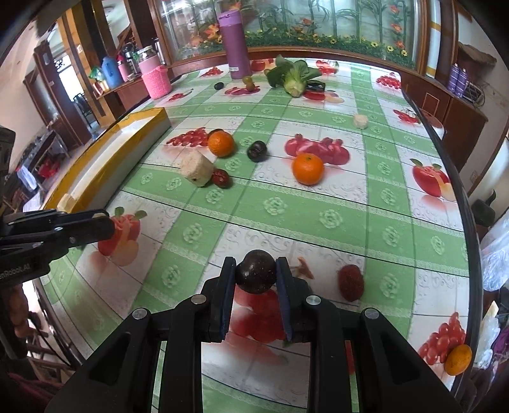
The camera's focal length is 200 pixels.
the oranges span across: 0.035 m
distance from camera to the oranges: 0.188 m
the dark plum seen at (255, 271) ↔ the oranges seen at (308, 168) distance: 0.123 m
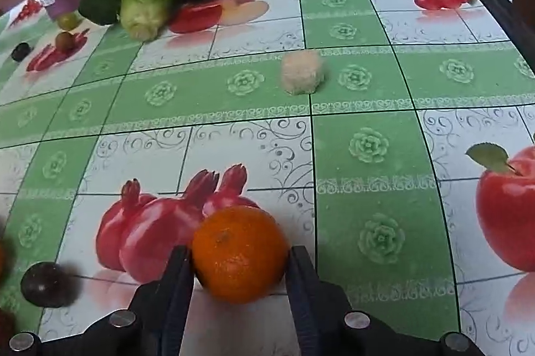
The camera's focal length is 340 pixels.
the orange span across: 0.032 m
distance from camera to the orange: 0.105 m
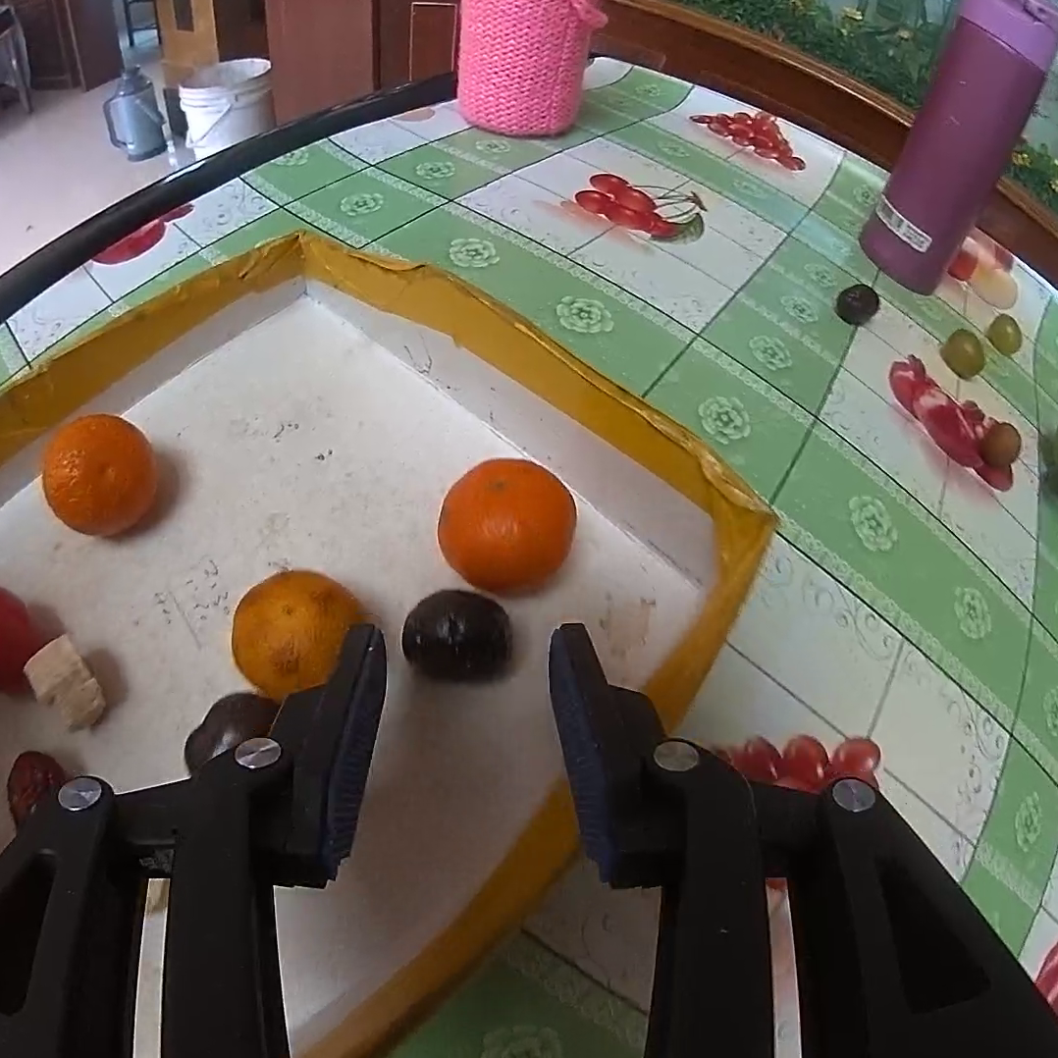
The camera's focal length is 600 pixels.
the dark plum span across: 0.026 m
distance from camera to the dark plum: 0.134 m
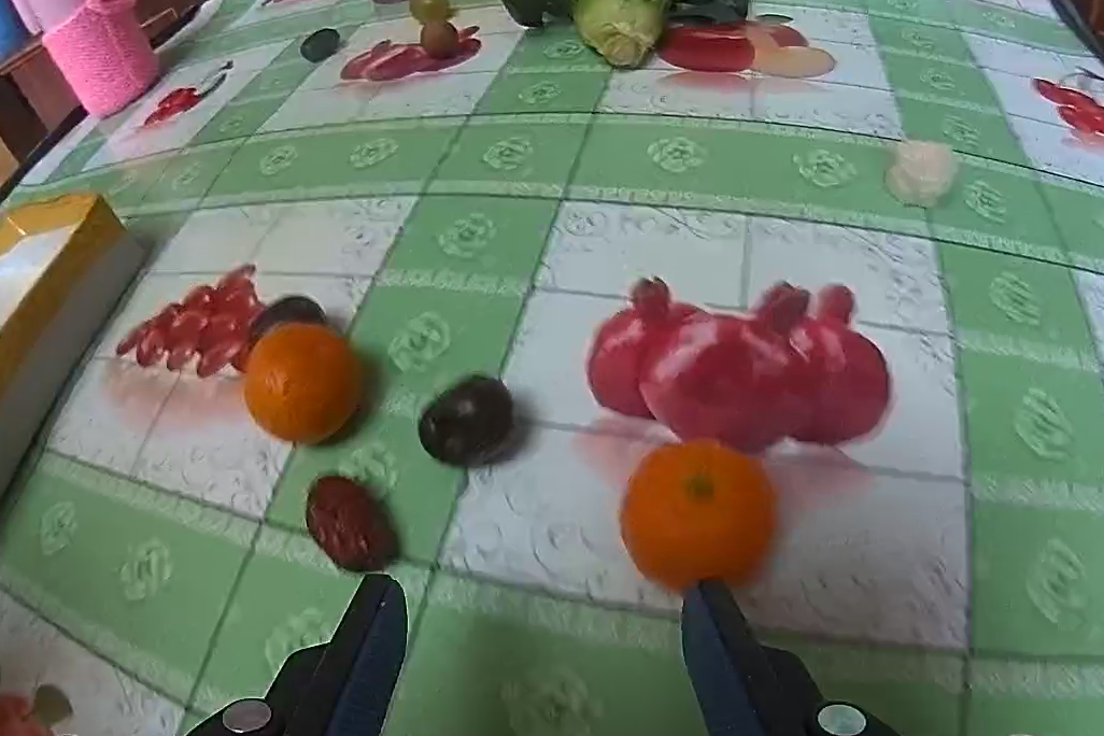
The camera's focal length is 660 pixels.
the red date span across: 0.021 m
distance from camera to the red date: 0.162 m
